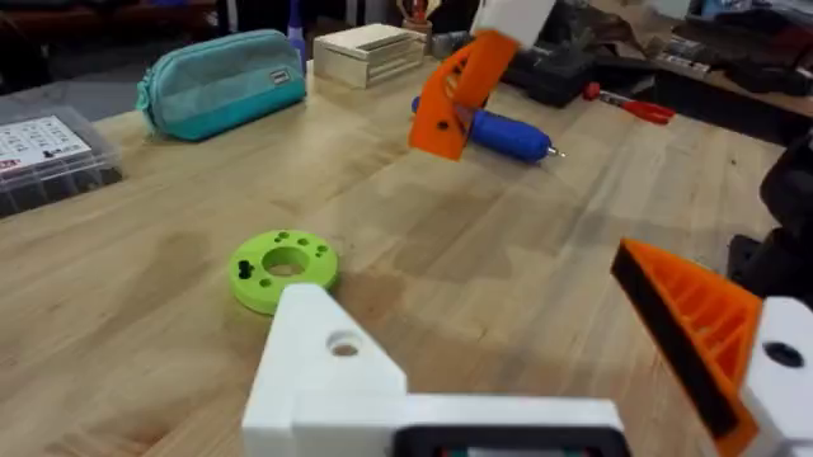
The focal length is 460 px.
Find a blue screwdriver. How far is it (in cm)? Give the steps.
Position in the image: (506, 135)
Opposite edges: (510, 157), (522, 122)
Apparent size = sqrt((522 - 510)^2 + (157 - 122)^2) = 37 px
Physical size ≈ 4.9 cm
Distance = focal length * physical size / apparent size = 460 * 4.9 / 37 = 60.9 cm
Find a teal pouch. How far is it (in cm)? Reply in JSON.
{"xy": [224, 80], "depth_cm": 57.9}
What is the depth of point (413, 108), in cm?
69.5
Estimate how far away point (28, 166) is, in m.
0.418
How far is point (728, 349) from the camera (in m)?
0.117
